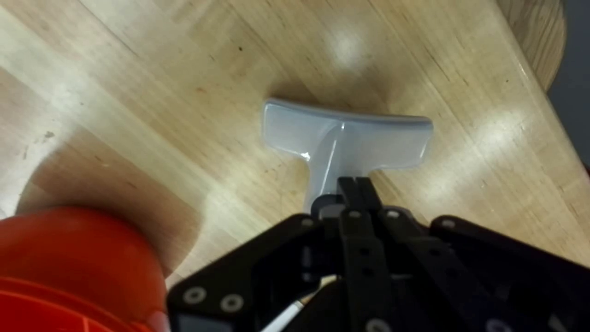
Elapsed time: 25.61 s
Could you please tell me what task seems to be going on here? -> Handling a pale plastic item
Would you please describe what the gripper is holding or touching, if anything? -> The gripper appears to be holding or touching a pale, translucent T-shaped piece by its narrow stem.
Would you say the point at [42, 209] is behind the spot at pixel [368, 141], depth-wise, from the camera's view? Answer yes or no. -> Yes.
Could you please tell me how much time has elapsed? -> The elapsed time is 25.61 seconds.
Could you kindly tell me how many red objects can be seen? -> Just one
